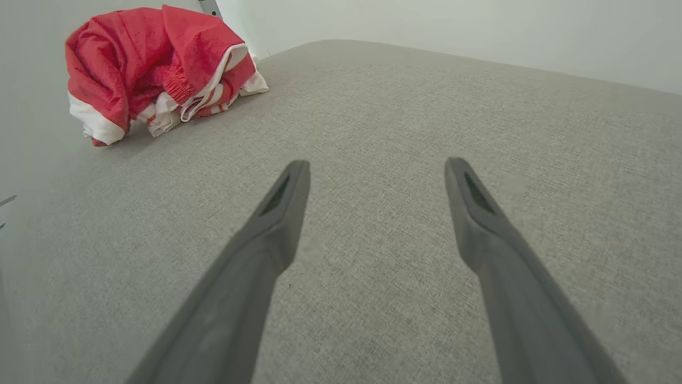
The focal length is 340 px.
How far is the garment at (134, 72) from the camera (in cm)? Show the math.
Physical size ~ 16.9 cm
Edge pixels: (69, 97), (236, 34)
Size in pixels = sqrt((236 - 69)**2 + (97 - 34)**2) = 178 px
Distance = focal length * physical size / size in pixels = 340 * 16.9 / 178 = 32.3 cm
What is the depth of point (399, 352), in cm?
15.0
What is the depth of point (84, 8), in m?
0.774
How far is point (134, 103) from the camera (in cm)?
33.8
